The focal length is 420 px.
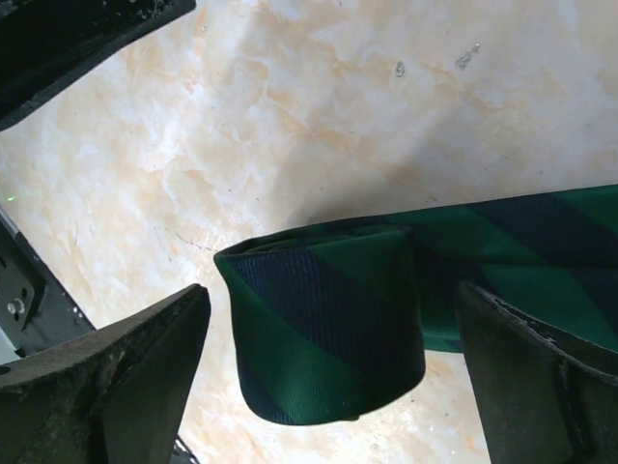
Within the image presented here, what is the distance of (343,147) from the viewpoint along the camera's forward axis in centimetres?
18.1

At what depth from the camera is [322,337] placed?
13.3cm

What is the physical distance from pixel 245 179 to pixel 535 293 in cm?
14.2

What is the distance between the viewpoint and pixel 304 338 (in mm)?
134

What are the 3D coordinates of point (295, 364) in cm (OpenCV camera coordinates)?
(-0.4, 4.3, 13.6)

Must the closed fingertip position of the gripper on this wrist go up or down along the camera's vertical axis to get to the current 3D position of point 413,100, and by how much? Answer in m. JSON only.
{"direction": "up", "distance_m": 0.073}

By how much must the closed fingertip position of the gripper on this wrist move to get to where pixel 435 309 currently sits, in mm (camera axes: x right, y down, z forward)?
(44, 11, 22)

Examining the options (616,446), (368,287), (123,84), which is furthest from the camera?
(123,84)

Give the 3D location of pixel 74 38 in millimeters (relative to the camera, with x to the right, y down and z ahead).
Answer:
(-69, -57, 128)

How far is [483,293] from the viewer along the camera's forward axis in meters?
0.129

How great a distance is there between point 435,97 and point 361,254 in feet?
0.226

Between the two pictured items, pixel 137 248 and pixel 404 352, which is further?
pixel 137 248

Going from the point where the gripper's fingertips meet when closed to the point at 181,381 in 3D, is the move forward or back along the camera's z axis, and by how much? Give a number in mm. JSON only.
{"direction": "back", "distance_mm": 24}

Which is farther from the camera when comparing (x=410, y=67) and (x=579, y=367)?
(x=410, y=67)

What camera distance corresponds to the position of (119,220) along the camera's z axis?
28.1 centimetres

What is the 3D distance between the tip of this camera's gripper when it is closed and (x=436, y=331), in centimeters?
5.6

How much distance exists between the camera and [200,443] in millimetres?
301

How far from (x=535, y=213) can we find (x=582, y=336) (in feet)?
0.152

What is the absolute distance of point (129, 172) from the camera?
0.262 metres

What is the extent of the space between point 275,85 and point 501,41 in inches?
3.81

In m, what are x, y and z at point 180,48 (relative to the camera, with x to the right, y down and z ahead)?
(-0.064, -0.092, 0.216)

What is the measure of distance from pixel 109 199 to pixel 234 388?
0.475 ft

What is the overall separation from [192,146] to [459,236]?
5.79 inches

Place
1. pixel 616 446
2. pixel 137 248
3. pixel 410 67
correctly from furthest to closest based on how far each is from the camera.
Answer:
pixel 137 248 > pixel 410 67 > pixel 616 446

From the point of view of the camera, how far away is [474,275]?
158 millimetres

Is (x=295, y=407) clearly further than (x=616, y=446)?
Yes

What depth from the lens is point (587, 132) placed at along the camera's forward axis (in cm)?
13.1
